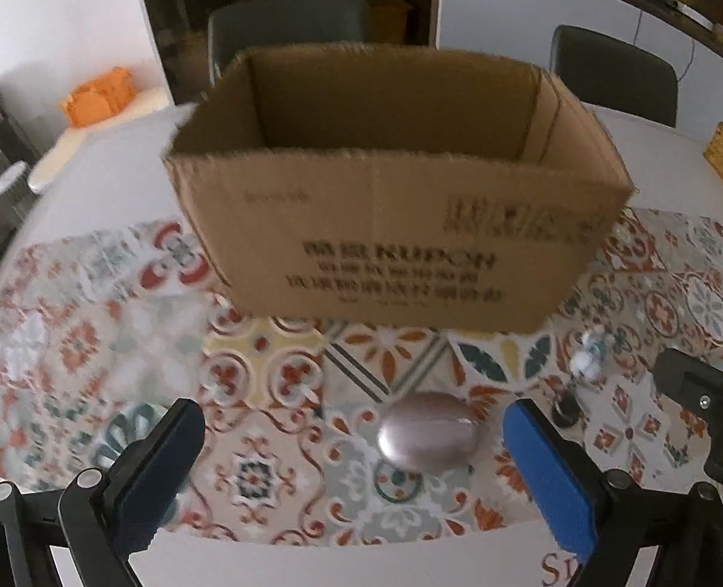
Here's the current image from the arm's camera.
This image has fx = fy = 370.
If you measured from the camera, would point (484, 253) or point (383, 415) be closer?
point (484, 253)
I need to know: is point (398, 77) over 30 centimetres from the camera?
nope
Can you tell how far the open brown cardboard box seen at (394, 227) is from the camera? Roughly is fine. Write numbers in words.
eighteen centimetres
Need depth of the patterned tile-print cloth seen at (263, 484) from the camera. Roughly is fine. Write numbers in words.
twenty centimetres
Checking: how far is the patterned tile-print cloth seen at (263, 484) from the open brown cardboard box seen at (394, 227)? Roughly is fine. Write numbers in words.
seventeen centimetres
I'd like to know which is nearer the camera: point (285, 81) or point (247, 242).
point (247, 242)
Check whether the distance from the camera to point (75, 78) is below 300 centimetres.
yep
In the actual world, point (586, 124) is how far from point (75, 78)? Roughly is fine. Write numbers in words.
one hundred eighty-nine centimetres
